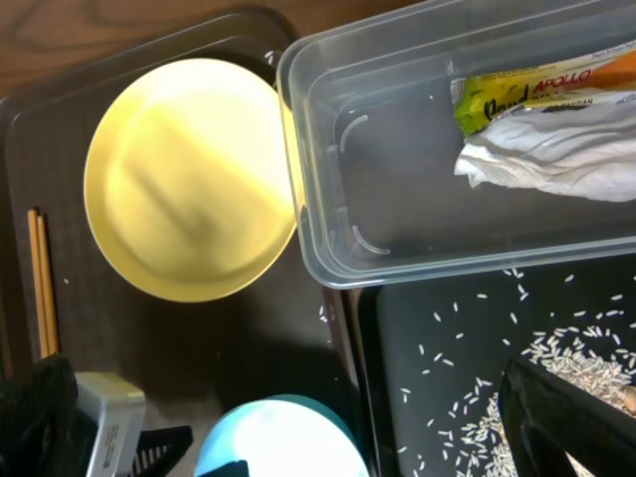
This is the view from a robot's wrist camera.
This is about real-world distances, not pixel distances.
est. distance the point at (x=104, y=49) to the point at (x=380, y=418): 14.8 inches.
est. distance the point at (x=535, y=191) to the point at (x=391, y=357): 5.8 inches.
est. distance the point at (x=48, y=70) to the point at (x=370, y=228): 12.8 inches.
